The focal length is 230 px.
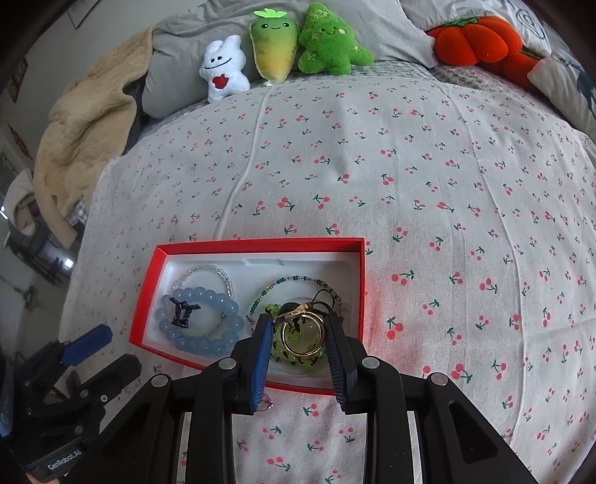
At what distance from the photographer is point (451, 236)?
167 mm

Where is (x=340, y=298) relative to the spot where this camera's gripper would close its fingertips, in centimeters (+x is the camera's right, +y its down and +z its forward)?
(2.5, -1.3, 1.2)

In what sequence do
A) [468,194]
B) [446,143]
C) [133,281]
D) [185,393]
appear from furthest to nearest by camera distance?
[133,281], [446,143], [468,194], [185,393]

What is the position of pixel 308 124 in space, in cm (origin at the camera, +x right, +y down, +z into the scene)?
(1.3, -18.1, 26.5)

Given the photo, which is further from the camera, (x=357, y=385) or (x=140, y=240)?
(x=140, y=240)

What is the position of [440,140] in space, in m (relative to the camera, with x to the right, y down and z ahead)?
(0.174, -0.150, 0.216)

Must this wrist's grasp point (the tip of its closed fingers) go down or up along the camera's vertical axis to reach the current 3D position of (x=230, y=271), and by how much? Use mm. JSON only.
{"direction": "up", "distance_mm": 29}

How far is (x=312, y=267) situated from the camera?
0.508 ft

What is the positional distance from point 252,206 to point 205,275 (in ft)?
0.31

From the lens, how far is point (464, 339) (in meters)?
0.13

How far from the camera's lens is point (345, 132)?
241mm

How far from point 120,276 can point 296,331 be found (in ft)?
0.94

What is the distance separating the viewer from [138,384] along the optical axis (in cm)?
17.6

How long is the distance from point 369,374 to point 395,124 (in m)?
0.28

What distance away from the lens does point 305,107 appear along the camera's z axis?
27.3 cm

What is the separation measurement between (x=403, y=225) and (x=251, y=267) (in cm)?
13.2

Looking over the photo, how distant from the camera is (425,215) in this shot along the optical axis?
0.18 metres

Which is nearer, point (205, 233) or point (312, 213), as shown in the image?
point (312, 213)

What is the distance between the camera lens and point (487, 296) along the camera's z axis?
0.14 meters

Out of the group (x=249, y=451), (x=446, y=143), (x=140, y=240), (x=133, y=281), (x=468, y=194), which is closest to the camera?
(x=249, y=451)

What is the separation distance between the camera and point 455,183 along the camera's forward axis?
0.20m

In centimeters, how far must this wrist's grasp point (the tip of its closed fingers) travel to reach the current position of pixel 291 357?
2.2

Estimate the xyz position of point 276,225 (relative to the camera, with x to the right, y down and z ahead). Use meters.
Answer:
(-0.021, -0.035, 0.218)

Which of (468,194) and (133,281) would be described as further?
(133,281)

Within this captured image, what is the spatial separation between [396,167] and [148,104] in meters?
0.79

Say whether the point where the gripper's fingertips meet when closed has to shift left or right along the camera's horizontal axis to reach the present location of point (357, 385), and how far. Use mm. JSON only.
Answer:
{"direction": "right", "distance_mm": 19}

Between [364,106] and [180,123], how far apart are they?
34.0 cm
